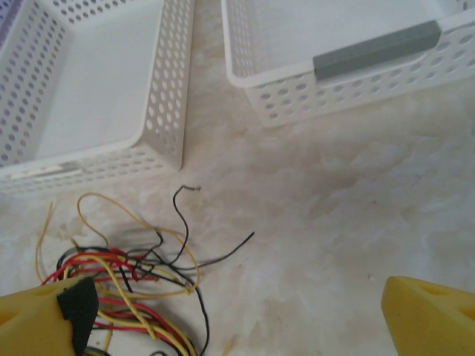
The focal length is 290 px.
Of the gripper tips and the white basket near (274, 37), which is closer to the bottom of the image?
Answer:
The gripper tips.
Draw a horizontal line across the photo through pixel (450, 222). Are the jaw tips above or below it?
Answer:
Below.
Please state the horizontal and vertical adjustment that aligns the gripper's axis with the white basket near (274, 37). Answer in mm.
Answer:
44mm to the right / 76mm up.
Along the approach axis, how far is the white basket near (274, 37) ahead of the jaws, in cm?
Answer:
30.9cm.
